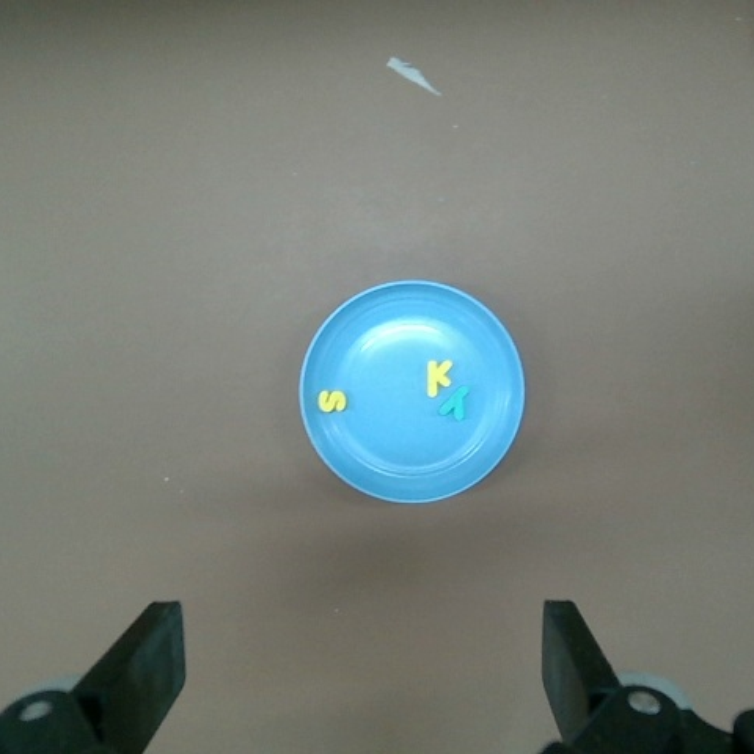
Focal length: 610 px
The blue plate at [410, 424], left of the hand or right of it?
Pretty sure it's right.
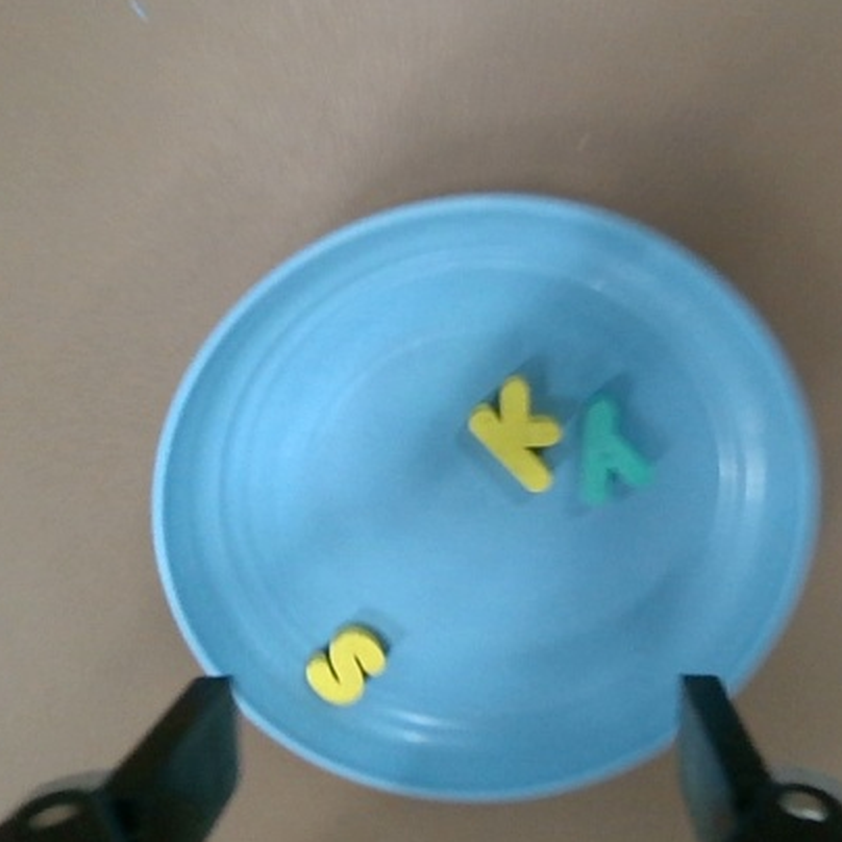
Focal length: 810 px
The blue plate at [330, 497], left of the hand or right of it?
Pretty sure it's left.
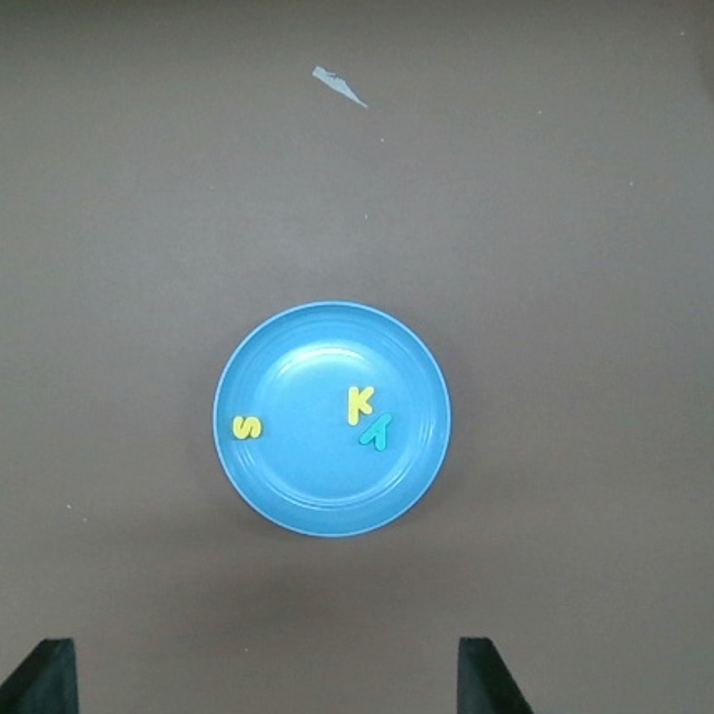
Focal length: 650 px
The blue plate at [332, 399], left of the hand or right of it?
Pretty sure it's right.
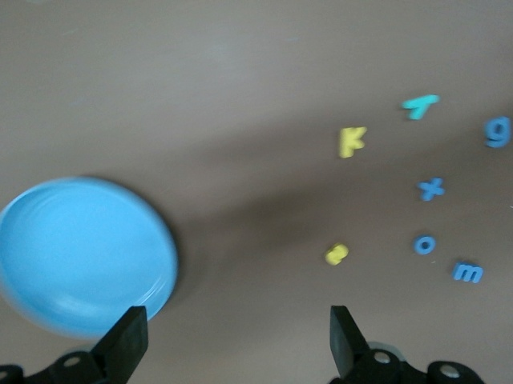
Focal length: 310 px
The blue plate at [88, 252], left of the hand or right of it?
Pretty sure it's left.
